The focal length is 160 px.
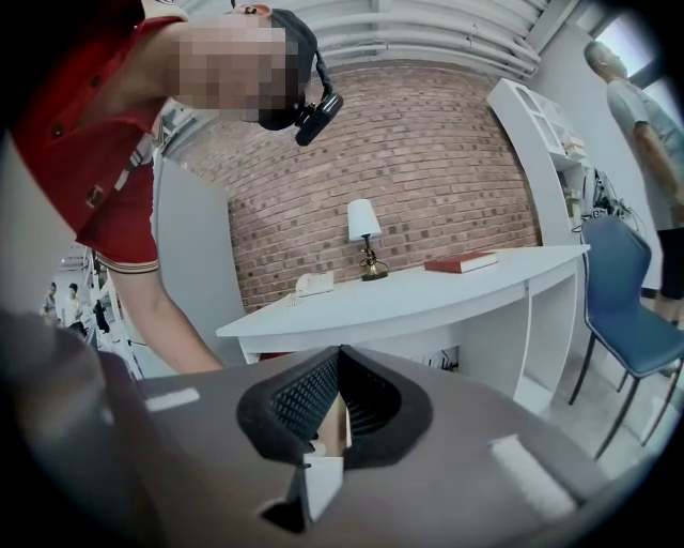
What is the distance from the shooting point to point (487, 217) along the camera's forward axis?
2.566 feet

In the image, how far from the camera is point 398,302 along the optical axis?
345mm

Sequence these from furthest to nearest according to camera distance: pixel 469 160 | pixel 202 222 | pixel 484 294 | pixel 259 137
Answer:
pixel 259 137 → pixel 469 160 → pixel 202 222 → pixel 484 294

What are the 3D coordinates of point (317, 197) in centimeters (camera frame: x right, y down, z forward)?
(-14.6, -43.0, 90.7)

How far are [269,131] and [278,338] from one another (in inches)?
54.00

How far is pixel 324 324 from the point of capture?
315 mm

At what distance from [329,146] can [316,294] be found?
91.7 cm

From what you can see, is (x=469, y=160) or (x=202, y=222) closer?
(x=202, y=222)

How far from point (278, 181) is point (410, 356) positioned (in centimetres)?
130.2

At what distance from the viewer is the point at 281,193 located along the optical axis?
3.054 feet

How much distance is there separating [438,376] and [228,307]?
3.391 ft

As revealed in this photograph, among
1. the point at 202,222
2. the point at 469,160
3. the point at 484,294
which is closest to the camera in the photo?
the point at 484,294

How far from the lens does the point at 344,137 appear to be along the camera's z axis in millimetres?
862

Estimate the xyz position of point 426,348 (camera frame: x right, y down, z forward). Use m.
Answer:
(0.444, 0.414, 0.742)

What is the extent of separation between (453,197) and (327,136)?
88.2 cm

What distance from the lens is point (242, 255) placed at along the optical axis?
0.99 m

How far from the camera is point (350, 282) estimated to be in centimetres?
84.5

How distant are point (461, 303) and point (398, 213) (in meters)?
0.71

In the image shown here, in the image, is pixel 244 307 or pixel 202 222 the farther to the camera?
pixel 244 307

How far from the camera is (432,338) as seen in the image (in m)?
0.74

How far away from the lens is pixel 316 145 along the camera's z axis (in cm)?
88.5

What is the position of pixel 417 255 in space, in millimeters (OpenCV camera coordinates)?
(423, -82, 860)
